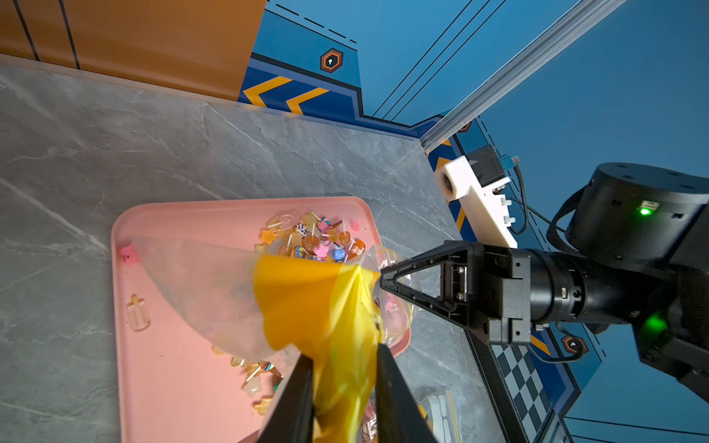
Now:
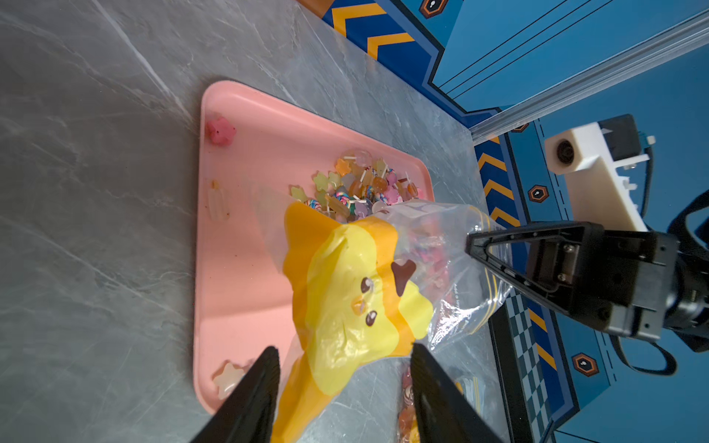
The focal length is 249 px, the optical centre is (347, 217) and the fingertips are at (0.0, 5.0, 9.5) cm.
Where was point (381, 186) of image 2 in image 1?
[312, 241]
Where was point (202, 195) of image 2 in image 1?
[120, 314]
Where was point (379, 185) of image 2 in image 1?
[309, 240]
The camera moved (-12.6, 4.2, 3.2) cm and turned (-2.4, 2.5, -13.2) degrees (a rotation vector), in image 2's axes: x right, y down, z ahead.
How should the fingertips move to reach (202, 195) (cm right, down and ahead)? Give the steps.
Same point in image 1: (120, 314)
Lens distortion: small
Without the rotation = (120, 314) rotated by (2.4, -2.5, 13.2) degrees = (86, 249)
Disparity in x = 86 − 202 = -116 px
Pixels from centre = 86 − 347 = -261 px
Depth = (focal length × move right − pixels from centre × move ahead) / disparity = (249 × (-12.6) − (-261) × 3.2) / (-116) = (-3137.4 − (-835.2)) / (-116) = -2302.2 / (-116) = 19.8 cm
Right of the camera = (x − centre x) × depth / focal length = (202 − 347) × 19.8 / 249 = -11.5 cm
Down from the camera = (y − centre y) × depth / focal length = (195 − 217) × 19.8 / 249 = -1.7 cm
From the fingertips = (right, down, depth) − fingertips = (-11.5, -1.7, 19.8) − (0.0, 5.0, 9.5) = (-11.5, -6.7, 10.3) cm
If I closed now, would that point be between the fingertips? no
